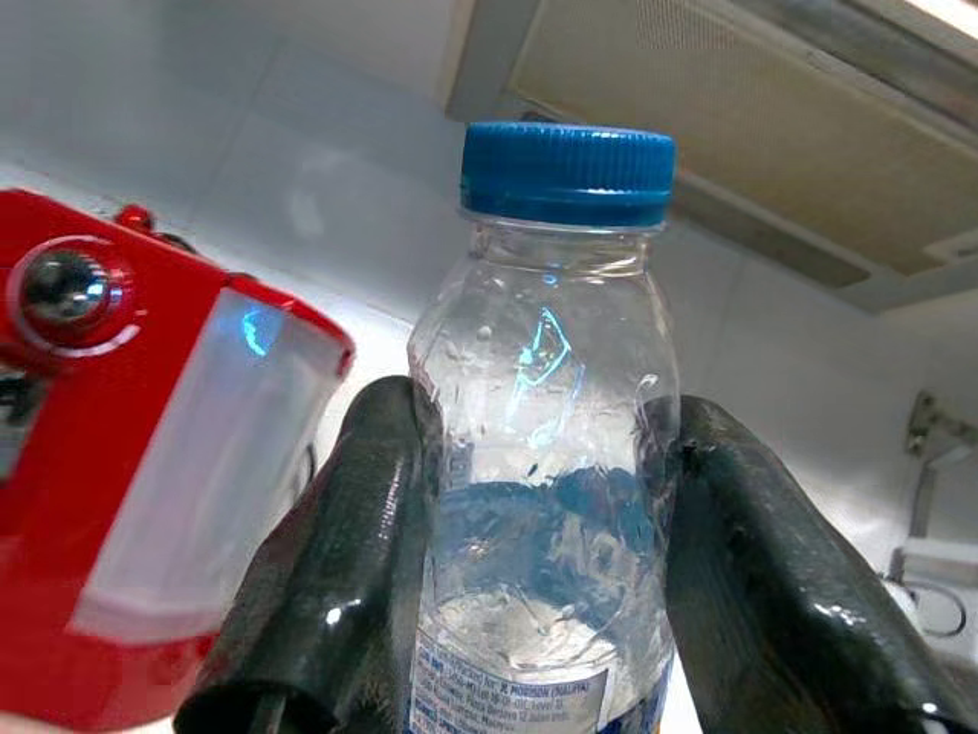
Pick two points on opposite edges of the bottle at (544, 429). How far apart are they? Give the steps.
Real size ≈ 3.3 cm
Edges: (441, 427), (677, 433)
Size in pixels = √((677 - 441)² + (433 - 427)²) = 236 px
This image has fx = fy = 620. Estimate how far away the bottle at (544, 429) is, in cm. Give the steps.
Depth = focal length × real size / size in pixels = 620 × 3.3 / 236 = 8.7 cm
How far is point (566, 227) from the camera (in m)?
0.08
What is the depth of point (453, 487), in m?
0.09
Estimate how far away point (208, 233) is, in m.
0.61
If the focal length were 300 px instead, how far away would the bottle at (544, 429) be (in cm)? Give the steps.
Depth = focal length × real size / size in pixels = 300 × 3.3 / 236 = 4.2 cm
